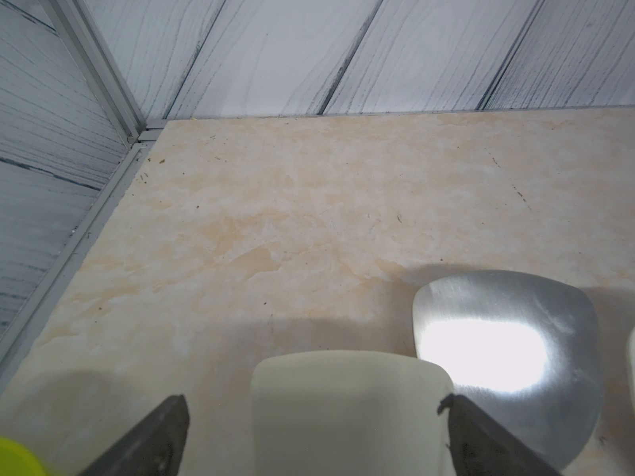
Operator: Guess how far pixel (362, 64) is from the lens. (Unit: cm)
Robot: 34.0cm
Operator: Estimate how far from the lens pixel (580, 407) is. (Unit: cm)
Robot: 13.8cm
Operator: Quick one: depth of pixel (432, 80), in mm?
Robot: 356mm
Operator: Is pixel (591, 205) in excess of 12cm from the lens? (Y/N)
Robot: Y
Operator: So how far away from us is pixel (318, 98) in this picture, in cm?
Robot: 36.6cm
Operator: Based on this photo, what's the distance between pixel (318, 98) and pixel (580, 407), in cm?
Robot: 36.8cm
